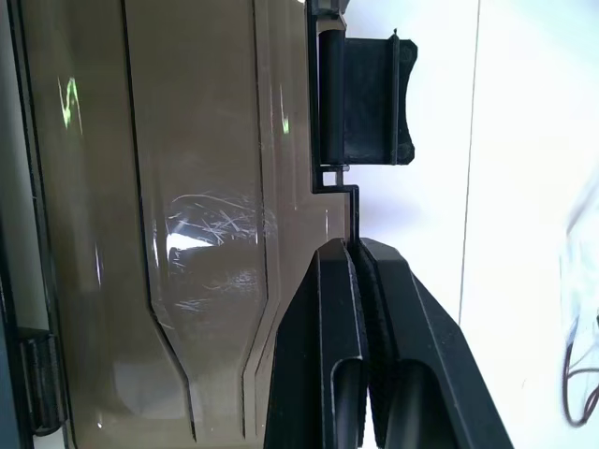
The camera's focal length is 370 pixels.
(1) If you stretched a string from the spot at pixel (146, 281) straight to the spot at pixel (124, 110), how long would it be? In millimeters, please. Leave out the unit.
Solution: 51
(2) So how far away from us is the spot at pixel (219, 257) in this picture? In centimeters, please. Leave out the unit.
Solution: 11.6
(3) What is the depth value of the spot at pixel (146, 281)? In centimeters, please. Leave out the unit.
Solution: 11.4
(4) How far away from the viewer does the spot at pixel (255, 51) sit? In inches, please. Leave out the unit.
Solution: 4.3
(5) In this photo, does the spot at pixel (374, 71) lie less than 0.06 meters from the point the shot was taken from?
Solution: no
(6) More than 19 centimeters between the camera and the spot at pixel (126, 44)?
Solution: no
